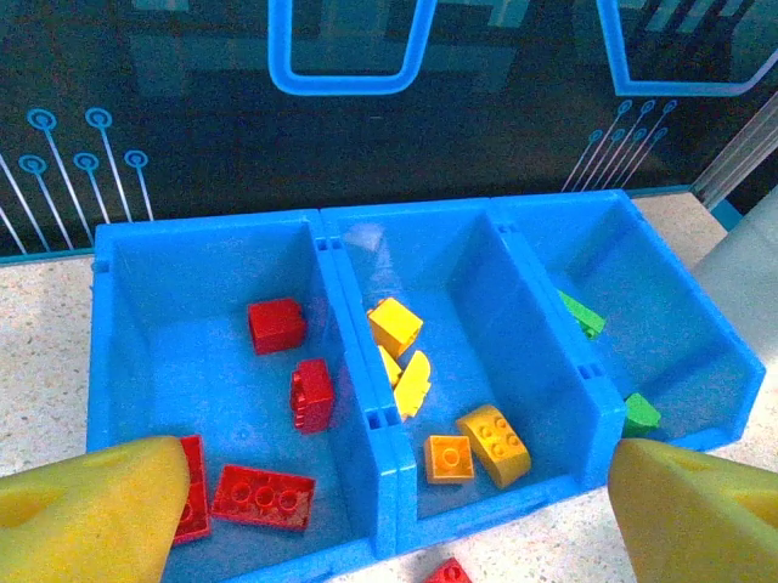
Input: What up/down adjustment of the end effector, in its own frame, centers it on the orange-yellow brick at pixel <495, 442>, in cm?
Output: down by 20.2 cm
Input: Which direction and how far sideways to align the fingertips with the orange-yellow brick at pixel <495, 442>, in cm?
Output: right by 7.8 cm
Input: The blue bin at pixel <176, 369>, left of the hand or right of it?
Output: left
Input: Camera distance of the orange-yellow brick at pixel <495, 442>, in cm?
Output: 37.1 cm
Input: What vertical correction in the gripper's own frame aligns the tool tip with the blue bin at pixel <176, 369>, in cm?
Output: down by 15.6 cm
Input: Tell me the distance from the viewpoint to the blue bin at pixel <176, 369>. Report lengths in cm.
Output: 37.9 cm
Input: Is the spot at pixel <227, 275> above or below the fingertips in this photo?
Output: above
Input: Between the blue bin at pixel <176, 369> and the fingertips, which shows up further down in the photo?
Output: the fingertips
